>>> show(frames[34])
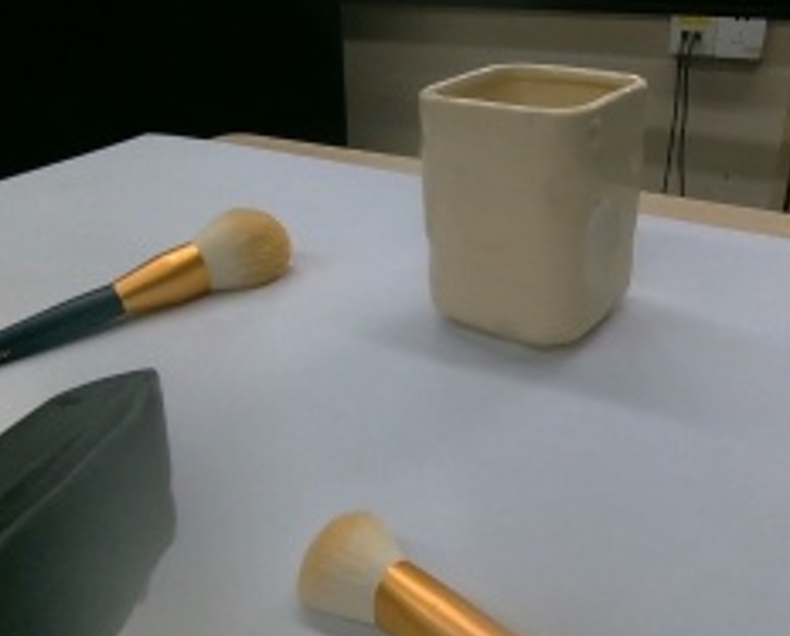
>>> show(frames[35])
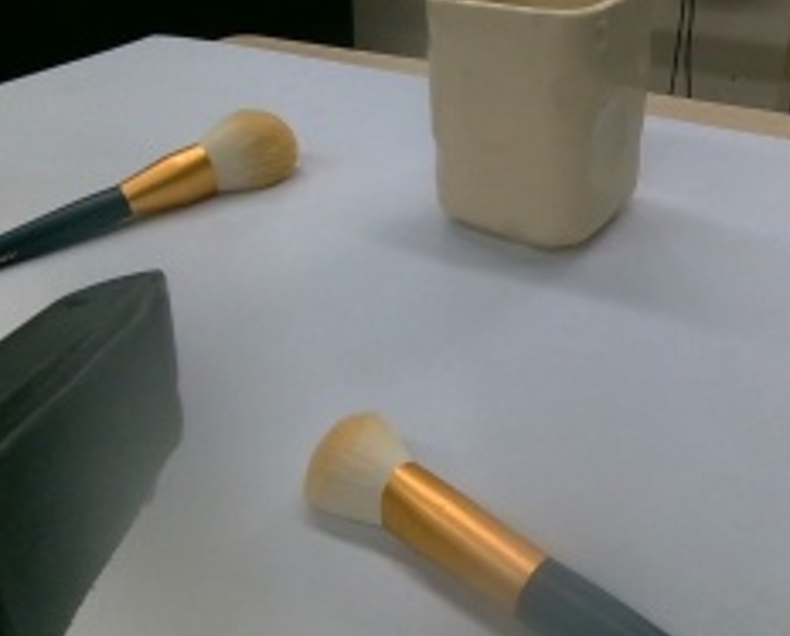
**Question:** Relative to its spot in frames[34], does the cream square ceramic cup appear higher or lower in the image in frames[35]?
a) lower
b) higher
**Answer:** b) higher

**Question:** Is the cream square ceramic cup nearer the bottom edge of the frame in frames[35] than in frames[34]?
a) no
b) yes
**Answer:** a) no

